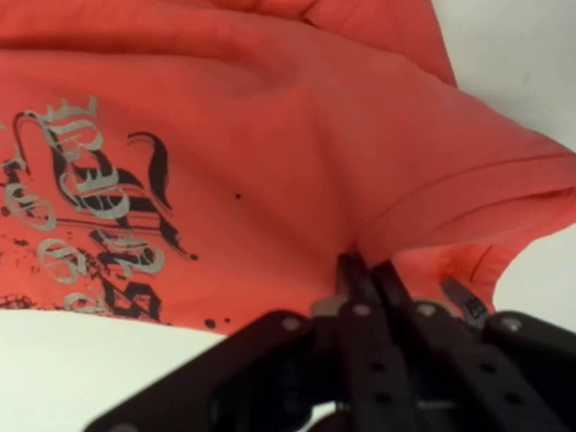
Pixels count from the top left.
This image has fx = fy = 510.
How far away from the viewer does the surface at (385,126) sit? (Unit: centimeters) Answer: about 19.2 centimeters
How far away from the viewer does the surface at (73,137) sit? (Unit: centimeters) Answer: about 22.3 centimeters
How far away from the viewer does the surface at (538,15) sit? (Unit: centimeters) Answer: about 24.5 centimeters
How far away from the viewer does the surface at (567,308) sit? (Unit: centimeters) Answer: about 29.6 centimeters
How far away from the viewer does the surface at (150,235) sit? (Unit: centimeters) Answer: about 22.7 centimeters
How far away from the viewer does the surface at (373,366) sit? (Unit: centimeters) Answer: about 9.8 centimeters
